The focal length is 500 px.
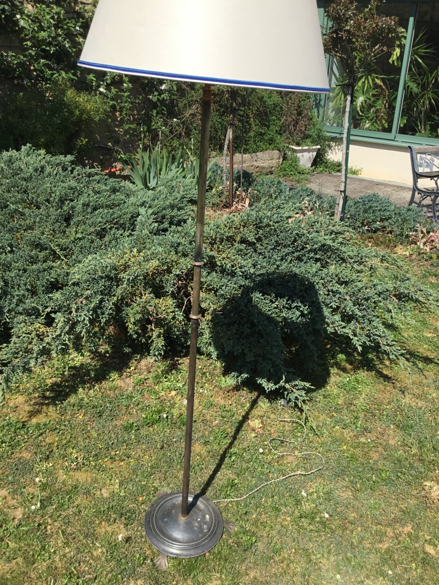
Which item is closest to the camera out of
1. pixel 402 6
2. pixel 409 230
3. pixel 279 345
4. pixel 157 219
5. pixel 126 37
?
pixel 126 37

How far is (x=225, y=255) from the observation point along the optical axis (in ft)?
11.3

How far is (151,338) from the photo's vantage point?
11.0ft

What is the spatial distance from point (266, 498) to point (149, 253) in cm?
167

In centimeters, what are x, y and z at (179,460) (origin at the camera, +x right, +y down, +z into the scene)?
(-22, 93, 277)

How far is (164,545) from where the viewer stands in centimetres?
229

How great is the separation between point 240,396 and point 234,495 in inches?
31.1

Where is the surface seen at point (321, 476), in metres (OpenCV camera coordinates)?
(0.55, 1.00, 2.73)

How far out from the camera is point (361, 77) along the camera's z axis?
9.62 m

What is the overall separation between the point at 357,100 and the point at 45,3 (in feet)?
19.1

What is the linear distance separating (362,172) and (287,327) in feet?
24.1

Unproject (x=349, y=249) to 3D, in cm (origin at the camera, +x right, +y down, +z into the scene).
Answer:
(95, -31, 366)

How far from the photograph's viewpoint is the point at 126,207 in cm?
412

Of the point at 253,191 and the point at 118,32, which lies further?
the point at 253,191

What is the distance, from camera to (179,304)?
3.51 m

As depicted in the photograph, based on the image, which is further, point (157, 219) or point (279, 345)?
point (157, 219)

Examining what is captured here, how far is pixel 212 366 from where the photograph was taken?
3.54m

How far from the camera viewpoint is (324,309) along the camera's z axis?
322 centimetres

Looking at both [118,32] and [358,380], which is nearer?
[118,32]

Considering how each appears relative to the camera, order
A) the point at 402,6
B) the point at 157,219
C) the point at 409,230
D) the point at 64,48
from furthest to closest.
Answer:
the point at 402,6
the point at 64,48
the point at 409,230
the point at 157,219

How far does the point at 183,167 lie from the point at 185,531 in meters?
4.83

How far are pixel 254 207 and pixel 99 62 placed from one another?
8.36ft

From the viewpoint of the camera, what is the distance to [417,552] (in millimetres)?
2338
